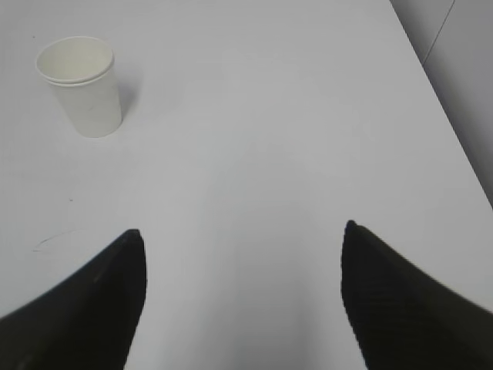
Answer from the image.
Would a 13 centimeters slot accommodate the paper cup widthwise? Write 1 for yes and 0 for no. 1
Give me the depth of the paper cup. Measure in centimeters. 41.8
